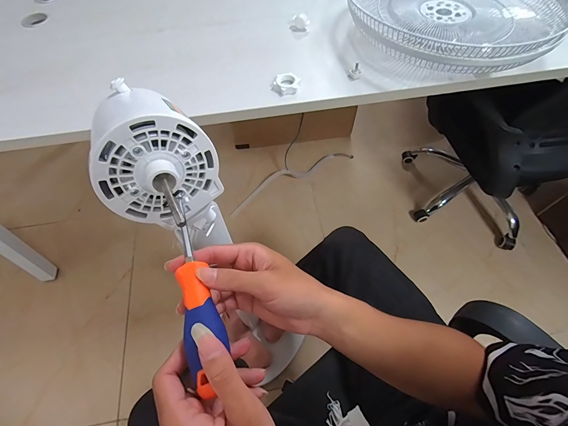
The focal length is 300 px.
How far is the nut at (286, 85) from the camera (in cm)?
60.2
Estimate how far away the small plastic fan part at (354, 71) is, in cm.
61.0
